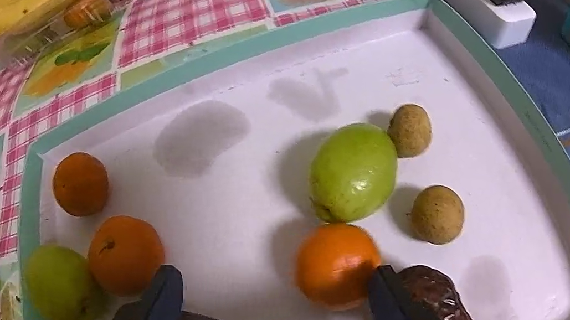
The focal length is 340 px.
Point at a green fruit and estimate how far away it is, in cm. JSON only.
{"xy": [356, 164], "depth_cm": 13.7}
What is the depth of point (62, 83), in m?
0.247
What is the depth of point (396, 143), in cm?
16.2
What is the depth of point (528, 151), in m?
0.154
